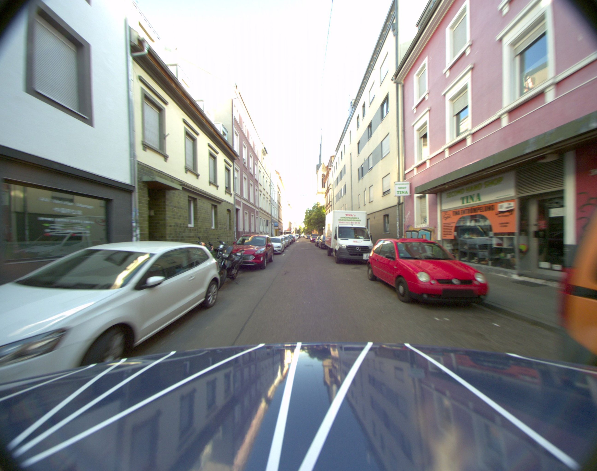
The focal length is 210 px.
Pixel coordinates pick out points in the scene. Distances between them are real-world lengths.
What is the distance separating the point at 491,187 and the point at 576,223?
2.48 metres

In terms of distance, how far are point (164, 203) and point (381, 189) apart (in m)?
14.4

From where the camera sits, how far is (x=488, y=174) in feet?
19.3

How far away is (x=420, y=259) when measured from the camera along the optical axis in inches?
242

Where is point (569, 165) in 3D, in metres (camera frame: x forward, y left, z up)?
(4.76, -6.12, 1.63)

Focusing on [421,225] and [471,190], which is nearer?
[471,190]

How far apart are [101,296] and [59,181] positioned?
4.54 metres

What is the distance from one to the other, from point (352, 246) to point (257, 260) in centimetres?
483

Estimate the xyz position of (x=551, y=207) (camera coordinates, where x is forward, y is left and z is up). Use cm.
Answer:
(552, -664, 80)

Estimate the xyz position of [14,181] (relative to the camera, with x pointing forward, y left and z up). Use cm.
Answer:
(418, 568, 111)

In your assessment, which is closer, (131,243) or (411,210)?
(131,243)

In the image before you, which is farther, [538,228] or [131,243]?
[131,243]

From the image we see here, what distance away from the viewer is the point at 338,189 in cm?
3534

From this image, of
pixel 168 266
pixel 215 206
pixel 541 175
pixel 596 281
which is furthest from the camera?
pixel 215 206

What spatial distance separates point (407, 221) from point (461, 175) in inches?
226

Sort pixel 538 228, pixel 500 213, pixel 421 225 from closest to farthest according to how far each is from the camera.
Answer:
pixel 538 228
pixel 500 213
pixel 421 225

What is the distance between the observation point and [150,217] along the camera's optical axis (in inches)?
344

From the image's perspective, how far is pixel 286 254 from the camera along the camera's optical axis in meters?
18.0

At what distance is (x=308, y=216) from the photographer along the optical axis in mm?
66631

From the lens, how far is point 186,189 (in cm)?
1019

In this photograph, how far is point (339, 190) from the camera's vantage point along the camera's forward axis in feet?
115

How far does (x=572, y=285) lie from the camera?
5.40 ft

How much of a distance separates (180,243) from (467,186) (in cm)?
1209
